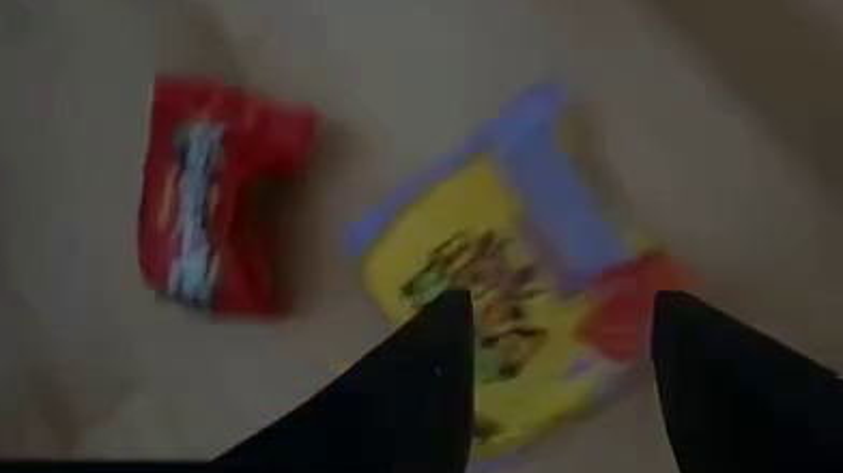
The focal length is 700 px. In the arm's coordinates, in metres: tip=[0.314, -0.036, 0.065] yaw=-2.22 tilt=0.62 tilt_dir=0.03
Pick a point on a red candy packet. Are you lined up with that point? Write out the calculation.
Red candy packet: pixel (229, 142)
Going straight down, the gripper lands at: (667, 303)
Offset right in the image: about -0.125 m
Offset up in the image: about 0.046 m
Image right, in the arm's axes = (cos(yaw), sin(yaw)) = (cos(-2.22), sin(-2.22)) = (-0.605, -0.797)
Image up, in the arm's axes = (-sin(yaw), cos(yaw)) = (0.797, -0.605)
Move = offset right * image right + offset up * image up = -0.125 * (-0.605, -0.797) + 0.046 * (0.797, -0.605) = (0.112, 0.072) m
Target = tip + move = (0.314, -0.036) + (0.112, 0.072) = (0.426, 0.036) m
Length of the move = sqrt(0.112^2 + 0.072^2) = 0.133 m
Lined up (within 0.02 m)? 0.133 >= 0.02, so no
